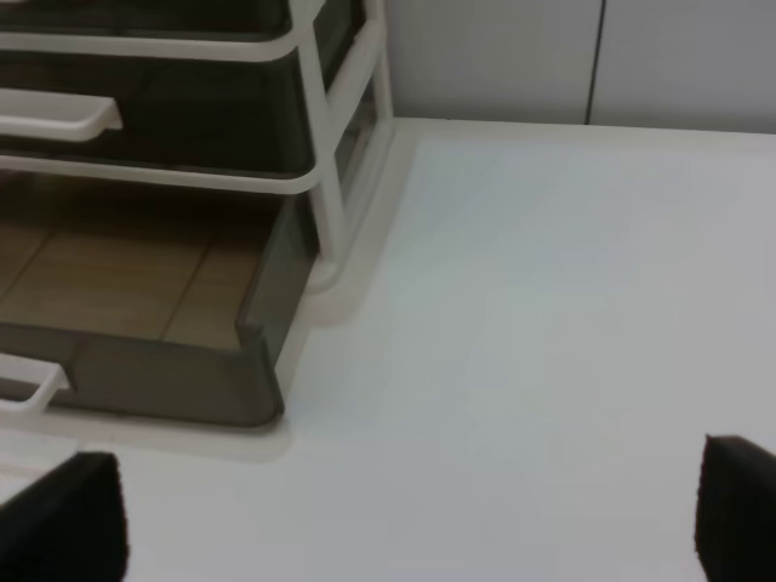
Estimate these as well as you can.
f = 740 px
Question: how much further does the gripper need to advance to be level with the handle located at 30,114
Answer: Looks like 35.9 centimeters.

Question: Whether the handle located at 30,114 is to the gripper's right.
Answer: no

